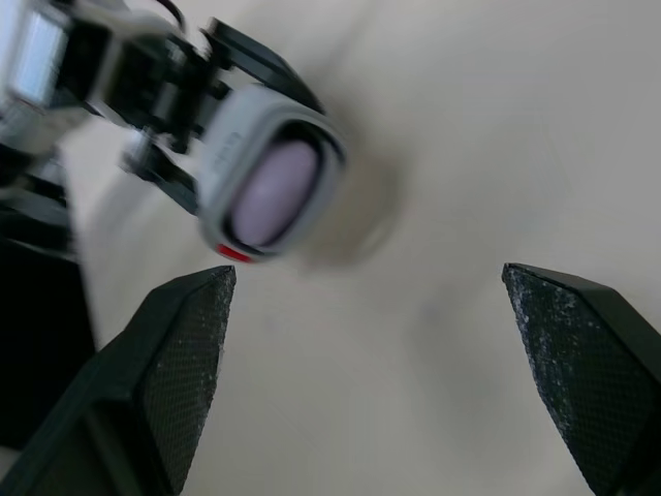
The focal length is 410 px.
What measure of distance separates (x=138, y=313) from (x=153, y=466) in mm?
24

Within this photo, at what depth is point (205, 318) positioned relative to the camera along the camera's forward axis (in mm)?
80

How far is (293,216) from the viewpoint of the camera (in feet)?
0.562

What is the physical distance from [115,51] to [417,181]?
0.505 ft

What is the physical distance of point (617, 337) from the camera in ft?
0.210

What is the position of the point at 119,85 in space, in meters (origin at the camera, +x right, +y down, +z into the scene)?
(-0.105, -0.080, 0.197)

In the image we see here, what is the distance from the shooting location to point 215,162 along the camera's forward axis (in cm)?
17.4

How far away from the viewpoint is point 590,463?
2.75 inches

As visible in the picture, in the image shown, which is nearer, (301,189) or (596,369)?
(596,369)

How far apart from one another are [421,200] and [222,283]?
119 mm

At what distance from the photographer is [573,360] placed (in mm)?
74

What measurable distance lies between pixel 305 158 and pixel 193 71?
0.088m

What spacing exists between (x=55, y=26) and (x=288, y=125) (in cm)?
10.0

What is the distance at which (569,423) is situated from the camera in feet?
0.250

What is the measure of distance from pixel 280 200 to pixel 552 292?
0.362 feet

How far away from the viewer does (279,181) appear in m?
0.163

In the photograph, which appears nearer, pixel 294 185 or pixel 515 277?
pixel 515 277

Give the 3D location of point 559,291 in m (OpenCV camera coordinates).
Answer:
(0.044, 0.008, 0.078)

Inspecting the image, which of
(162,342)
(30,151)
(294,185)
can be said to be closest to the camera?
(162,342)

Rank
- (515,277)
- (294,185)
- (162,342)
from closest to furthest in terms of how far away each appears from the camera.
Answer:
(162,342) < (515,277) < (294,185)

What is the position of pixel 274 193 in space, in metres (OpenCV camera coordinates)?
(-0.023, -0.022, 0.164)

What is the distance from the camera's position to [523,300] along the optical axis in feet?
0.304
